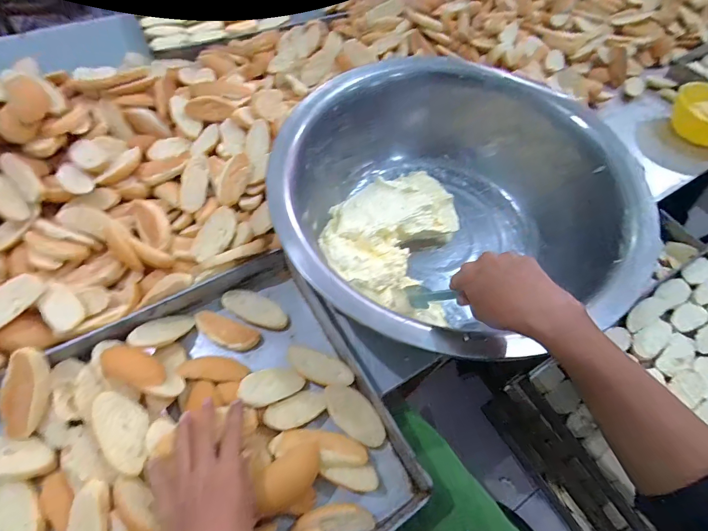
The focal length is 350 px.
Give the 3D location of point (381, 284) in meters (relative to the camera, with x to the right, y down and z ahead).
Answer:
(0.037, 0.025, 0.466)

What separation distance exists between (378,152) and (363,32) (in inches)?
15.77

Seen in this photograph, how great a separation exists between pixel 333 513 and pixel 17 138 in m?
0.666

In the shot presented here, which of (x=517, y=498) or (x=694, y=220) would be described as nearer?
(x=517, y=498)

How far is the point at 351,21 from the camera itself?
83.6 centimetres

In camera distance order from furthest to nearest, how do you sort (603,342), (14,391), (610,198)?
(610,198) > (14,391) > (603,342)

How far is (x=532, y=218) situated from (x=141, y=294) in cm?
61.0

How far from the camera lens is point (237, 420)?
14.43 inches

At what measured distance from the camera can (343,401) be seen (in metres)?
0.425

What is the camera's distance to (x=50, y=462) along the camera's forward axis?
39.5 centimetres

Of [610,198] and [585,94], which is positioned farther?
[585,94]

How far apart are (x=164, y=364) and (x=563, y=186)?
24.58 inches

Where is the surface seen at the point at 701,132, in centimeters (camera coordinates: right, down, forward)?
(74.3, -28.5, 74.1)

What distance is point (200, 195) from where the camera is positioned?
550 millimetres

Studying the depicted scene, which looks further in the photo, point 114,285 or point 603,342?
point 114,285

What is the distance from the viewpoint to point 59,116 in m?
0.530

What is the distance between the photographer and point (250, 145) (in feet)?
1.930

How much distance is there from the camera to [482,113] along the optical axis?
23.47 inches

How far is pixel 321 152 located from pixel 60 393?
1.501 feet

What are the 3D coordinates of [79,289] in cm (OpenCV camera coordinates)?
(-35.5, 3.1, 44.8)

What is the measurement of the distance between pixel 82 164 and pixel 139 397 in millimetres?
370

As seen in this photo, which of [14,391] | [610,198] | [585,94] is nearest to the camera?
[14,391]

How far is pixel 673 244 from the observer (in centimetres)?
74.8
